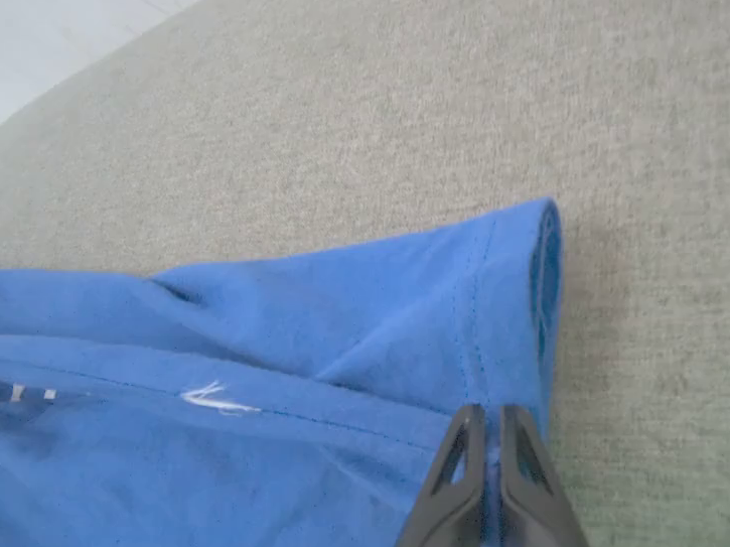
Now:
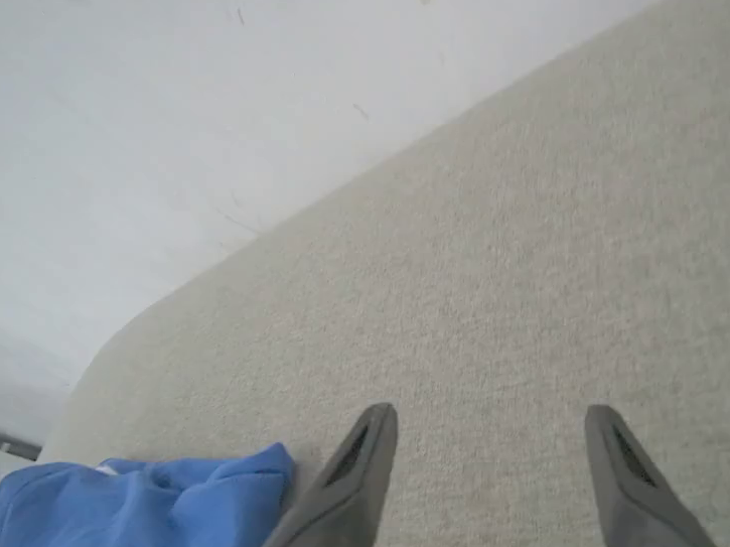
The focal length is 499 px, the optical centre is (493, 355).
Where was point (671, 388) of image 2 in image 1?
[657, 229]
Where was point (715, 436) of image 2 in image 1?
[702, 293]
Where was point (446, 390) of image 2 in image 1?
[374, 208]
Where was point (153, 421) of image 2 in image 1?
[22, 223]
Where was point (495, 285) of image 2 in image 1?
[453, 82]
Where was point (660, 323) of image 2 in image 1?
[657, 148]
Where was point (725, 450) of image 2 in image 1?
[711, 311]
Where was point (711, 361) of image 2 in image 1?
[714, 200]
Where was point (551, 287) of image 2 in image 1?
[524, 90]
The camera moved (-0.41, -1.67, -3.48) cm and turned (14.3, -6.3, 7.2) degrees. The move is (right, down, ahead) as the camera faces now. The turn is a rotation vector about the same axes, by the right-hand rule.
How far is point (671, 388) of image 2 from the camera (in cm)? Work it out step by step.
In image 1: (657, 229)
Lens distortion: small
Without the rotation = (657, 229) rotated by (-14.3, 6.3, -7.2) degrees = (703, 331)
Shift in y = 331 - 388 = -57 px
Pixels from centre = 331 - 355 = -24 px
Depth = (focal length · move down - pixels from centre · move ahead) / shift = (499 · (-1.67) - (-24) · (-3.48)) / (-57) = (-833.33 - 83.52) / (-57) = -916.85 / (-57) = 16.1 cm
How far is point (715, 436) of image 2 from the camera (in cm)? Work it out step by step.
In image 1: (702, 293)
Lens distortion: small
Without the rotation = (702, 293) rotated by (-14.3, 6.3, -7.2) degrees = (766, 387)
Shift in x = 766 - 715 = 51 px
Pixels from centre = 766 - 493 = 273 px
Depth = (focal length · move right - pixels from centre · move ahead) / shift = (499 · (-0.41) - 273 · (-3.48)) / 51 = (-204.59 - (-950.04)) / 51 = 745.45 / 51 = 14.6 cm
